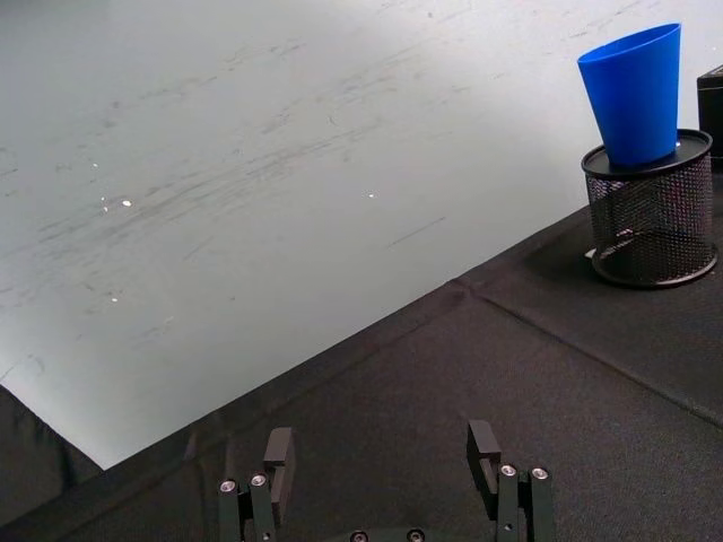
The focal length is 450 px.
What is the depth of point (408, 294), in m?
0.780
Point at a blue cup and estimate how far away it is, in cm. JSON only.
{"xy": [630, 72], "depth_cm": 29.1}
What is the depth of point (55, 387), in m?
0.646
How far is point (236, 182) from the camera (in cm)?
63.3
